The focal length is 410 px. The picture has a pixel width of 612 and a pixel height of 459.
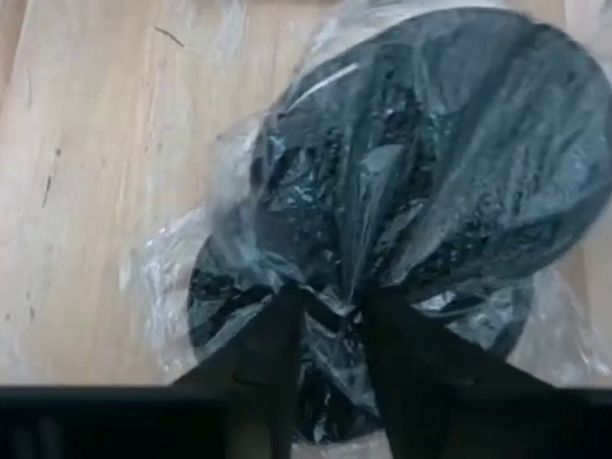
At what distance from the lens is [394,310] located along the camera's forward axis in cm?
8.8

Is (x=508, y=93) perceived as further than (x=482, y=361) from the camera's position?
Yes

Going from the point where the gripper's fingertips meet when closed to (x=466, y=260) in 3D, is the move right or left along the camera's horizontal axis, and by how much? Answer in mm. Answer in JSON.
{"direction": "right", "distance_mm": 32}

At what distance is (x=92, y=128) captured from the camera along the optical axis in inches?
4.30

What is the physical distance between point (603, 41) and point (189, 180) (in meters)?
0.115

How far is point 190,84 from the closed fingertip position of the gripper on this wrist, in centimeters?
6.9

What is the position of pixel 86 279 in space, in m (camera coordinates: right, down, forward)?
(-0.057, 0.013, 0.104)

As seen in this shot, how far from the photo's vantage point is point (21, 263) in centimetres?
10.5

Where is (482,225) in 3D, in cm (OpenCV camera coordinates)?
(4.2, -0.1, 9.9)

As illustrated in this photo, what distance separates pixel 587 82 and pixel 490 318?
6.3 centimetres

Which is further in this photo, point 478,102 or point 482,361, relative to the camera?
point 478,102

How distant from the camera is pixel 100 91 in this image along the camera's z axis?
111 millimetres

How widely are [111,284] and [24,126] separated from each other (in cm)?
5.1

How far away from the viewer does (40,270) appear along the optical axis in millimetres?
105

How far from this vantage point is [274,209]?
99 mm

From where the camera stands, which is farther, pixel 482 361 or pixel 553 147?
pixel 553 147

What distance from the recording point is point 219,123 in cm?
10.9

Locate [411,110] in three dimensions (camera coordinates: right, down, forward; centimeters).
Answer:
(2.6, -2.9, 10.2)

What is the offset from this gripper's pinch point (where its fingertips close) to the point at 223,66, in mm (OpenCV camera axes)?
(-28, -63, 2)

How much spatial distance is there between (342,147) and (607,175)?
0.211 ft

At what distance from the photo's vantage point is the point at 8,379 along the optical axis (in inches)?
3.99

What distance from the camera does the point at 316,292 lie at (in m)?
0.096

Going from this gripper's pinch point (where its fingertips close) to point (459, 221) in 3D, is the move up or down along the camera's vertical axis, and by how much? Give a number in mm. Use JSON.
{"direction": "up", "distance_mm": 21}

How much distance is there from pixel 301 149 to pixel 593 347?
8.4 cm

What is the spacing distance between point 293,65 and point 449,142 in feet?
0.148
